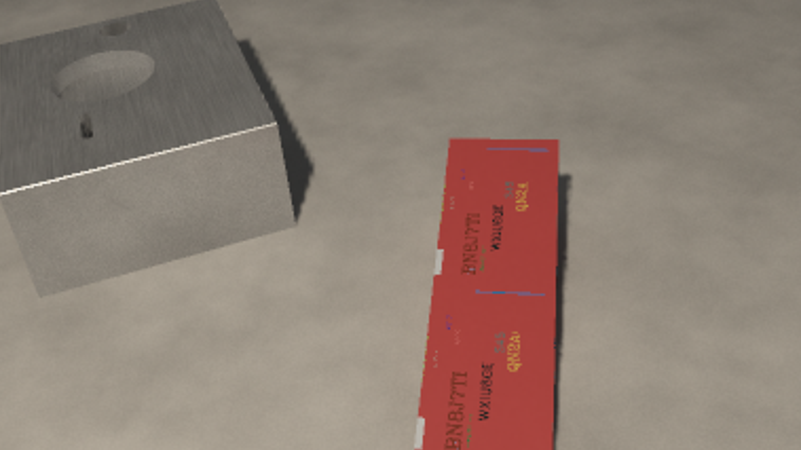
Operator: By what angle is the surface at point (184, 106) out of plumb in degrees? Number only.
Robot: 90
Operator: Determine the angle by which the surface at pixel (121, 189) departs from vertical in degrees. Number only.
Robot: 0
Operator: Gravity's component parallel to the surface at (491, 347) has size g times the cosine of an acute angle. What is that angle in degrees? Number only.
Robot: 75
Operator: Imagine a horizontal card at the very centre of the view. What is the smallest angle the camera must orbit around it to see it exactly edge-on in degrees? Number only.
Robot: 38
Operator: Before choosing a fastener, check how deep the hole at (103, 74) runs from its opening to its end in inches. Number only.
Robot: 0.3
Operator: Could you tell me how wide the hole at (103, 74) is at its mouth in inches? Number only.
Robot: 1.8
